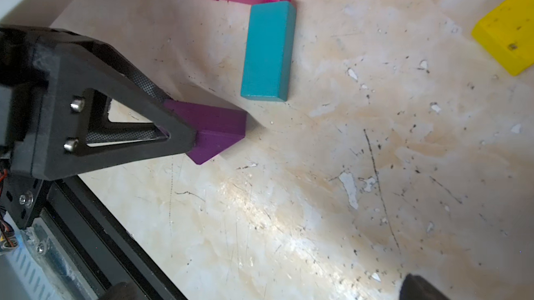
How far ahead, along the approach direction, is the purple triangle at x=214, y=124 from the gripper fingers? Still 107 mm.
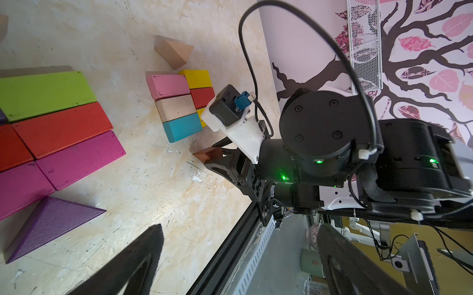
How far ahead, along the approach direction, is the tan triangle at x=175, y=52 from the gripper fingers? Still 212 mm.
